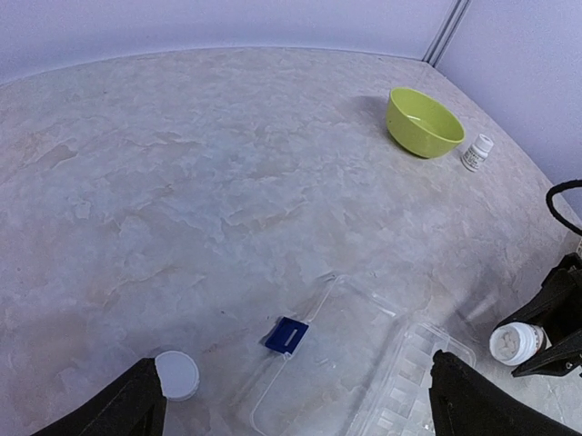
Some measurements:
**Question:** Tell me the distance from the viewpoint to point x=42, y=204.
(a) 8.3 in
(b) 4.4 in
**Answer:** a

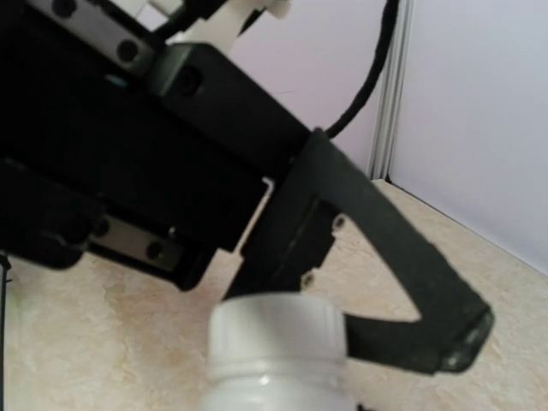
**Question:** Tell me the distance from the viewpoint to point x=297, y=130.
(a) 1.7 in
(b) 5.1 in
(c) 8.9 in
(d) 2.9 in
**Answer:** b

